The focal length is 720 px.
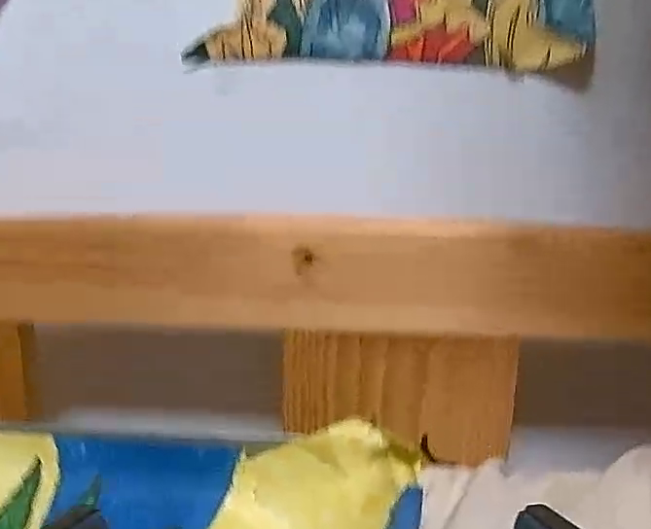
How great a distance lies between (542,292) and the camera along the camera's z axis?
349mm

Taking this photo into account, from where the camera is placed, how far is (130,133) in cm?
42.2

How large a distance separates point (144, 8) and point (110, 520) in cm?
29.1

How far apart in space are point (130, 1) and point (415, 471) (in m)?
0.313

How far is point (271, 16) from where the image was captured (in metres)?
0.409

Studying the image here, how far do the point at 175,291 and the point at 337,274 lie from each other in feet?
0.265

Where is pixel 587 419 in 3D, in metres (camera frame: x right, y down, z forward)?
(0.139, 0.080, 0.363)

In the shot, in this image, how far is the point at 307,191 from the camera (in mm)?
420

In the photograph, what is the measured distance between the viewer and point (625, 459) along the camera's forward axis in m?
0.296

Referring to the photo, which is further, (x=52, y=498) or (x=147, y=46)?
(x=147, y=46)

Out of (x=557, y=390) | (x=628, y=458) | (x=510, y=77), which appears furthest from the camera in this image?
(x=510, y=77)

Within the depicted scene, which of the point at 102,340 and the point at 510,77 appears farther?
the point at 510,77

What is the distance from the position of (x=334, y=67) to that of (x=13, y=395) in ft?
0.849

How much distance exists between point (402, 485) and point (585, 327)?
130mm

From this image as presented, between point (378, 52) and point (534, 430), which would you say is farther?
point (378, 52)

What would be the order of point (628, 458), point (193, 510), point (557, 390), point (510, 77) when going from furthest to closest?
point (510, 77) > point (557, 390) > point (193, 510) > point (628, 458)

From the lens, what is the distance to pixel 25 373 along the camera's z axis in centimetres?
37.2

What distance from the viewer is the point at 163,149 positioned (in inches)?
16.61

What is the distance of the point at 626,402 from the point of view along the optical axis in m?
0.362

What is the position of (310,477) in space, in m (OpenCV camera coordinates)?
(-0.006, 0.097, 0.321)

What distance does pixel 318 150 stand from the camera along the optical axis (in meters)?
0.418

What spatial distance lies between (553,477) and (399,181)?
0.190 m

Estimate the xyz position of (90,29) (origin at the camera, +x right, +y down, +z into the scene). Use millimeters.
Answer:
(-142, -146, 414)
